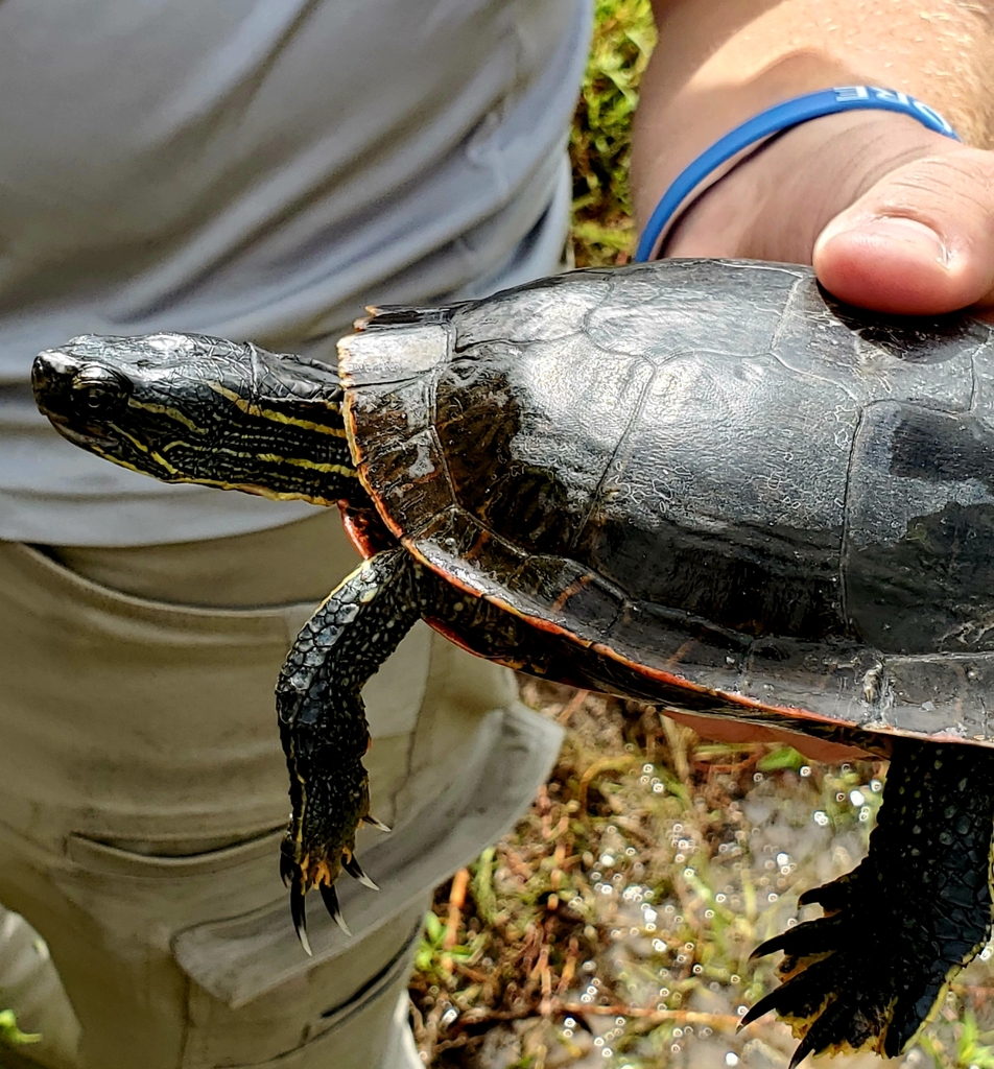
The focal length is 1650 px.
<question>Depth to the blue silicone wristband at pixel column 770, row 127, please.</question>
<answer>around 0.332 m</answer>
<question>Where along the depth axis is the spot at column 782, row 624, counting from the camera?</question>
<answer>around 0.254 m</answer>
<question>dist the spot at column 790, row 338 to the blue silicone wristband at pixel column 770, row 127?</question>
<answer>around 0.087 m</answer>
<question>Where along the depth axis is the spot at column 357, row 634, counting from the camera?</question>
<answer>around 0.270 m</answer>
